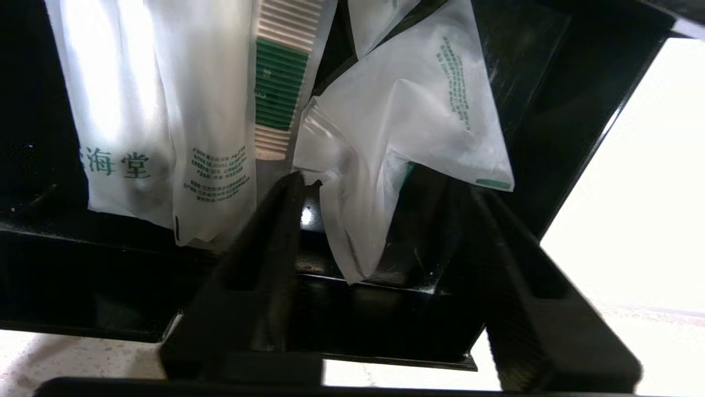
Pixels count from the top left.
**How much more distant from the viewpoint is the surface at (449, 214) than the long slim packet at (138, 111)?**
0.053 m

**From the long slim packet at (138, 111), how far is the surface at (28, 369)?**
0.170 m

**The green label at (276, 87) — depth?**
0.122 m

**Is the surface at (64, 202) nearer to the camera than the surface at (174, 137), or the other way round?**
the surface at (174, 137)

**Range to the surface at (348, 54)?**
0.129 m

